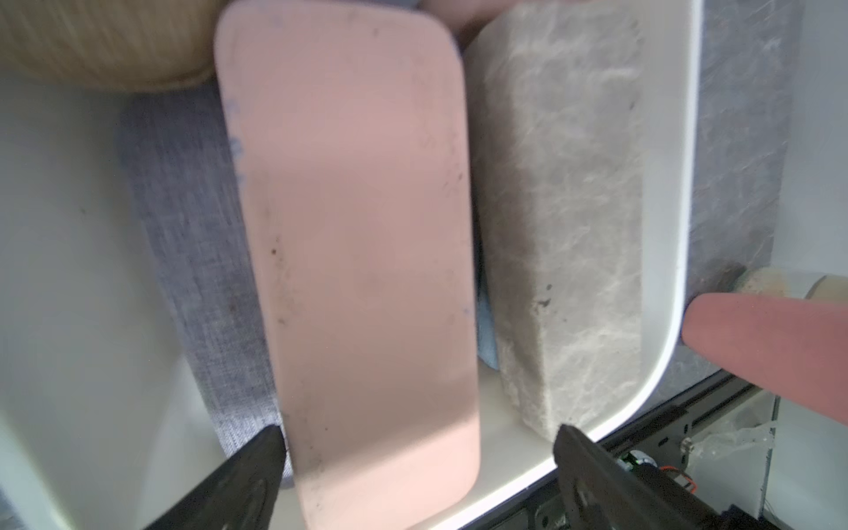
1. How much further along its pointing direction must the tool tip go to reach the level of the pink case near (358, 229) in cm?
1.9 cm
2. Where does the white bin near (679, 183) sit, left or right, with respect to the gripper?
right
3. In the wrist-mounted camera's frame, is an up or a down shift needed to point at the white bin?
up
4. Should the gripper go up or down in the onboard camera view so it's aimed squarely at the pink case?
up
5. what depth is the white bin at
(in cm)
13.6 cm
